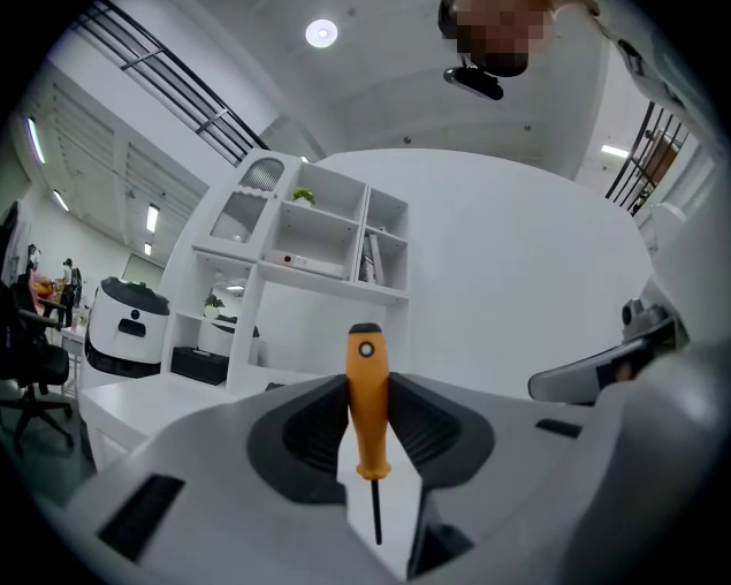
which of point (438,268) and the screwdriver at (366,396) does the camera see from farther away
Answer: point (438,268)
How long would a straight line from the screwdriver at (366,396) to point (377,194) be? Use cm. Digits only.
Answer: 107.3
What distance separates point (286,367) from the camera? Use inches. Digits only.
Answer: 48.5
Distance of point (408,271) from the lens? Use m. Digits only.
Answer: 0.860
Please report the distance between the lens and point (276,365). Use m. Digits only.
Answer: 1.270
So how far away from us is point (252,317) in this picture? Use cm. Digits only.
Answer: 66.2
